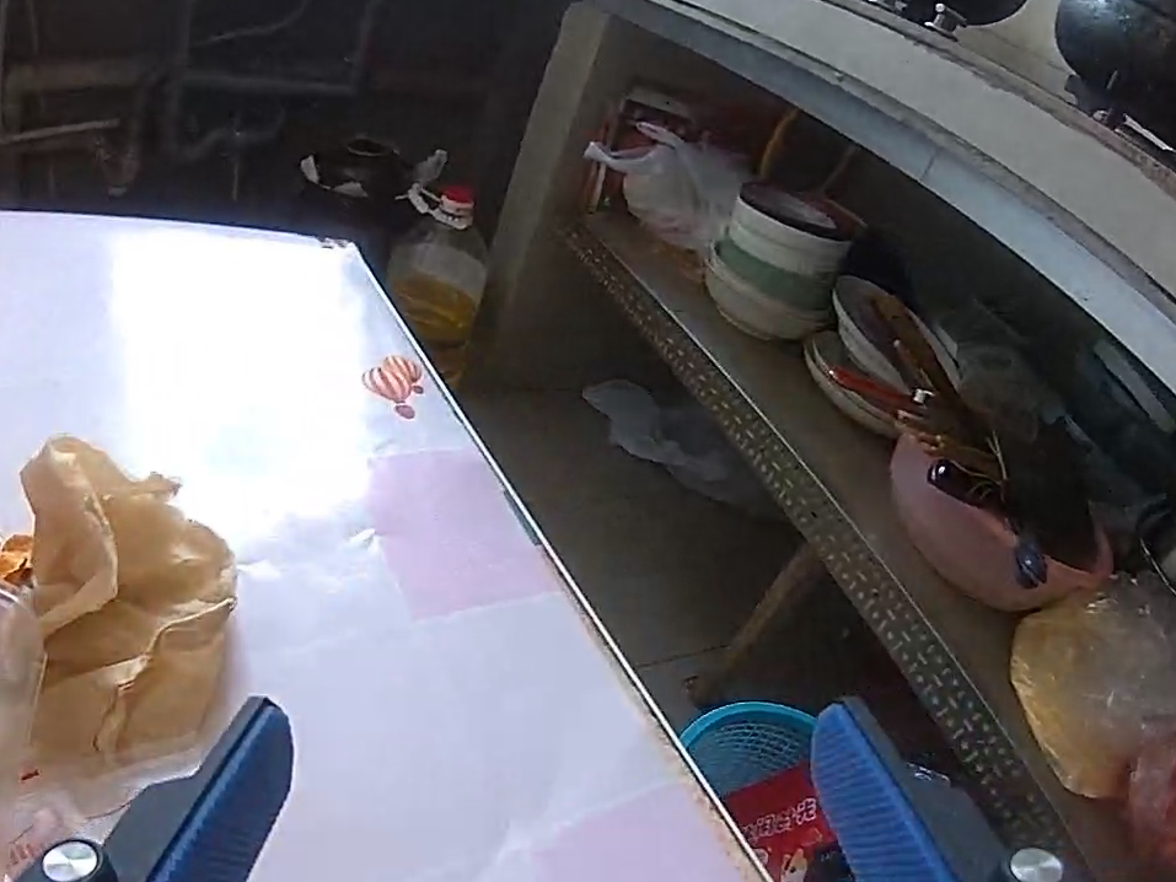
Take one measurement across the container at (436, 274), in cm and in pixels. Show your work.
Real size ≈ 14.9 cm
Edges: (389, 267), (483, 290)
Size in pixels = √((483 - 389)² + (290 - 267)²) = 97 px
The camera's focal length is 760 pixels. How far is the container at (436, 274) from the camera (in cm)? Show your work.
Depth = focal length × real size / size in pixels = 760 × 14.9 / 97 = 116.7 cm
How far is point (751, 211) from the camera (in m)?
0.816
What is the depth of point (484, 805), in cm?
25.8
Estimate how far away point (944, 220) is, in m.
0.968
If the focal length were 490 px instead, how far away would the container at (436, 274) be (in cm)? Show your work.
Depth = focal length × real size / size in pixels = 490 × 14.9 / 97 = 75.3 cm
